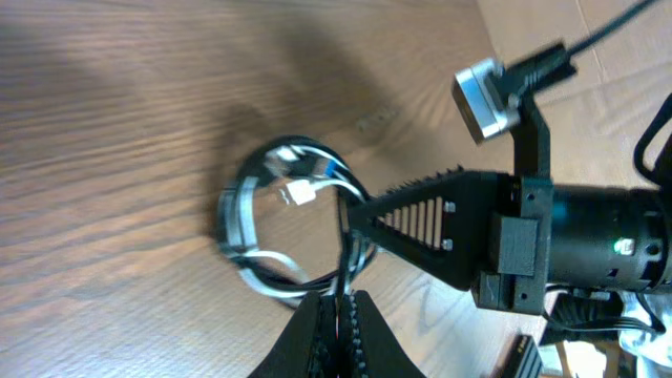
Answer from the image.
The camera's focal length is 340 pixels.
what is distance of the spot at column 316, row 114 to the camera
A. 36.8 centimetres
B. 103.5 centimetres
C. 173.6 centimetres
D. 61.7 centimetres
A
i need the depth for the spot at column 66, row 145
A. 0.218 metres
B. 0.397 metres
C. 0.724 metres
A
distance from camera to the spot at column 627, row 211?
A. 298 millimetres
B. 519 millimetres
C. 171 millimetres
C
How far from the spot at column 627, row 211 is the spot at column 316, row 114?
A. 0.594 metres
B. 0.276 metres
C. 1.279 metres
B
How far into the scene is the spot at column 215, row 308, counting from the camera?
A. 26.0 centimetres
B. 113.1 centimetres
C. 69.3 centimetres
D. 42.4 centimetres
A
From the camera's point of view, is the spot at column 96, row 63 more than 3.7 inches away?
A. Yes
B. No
A
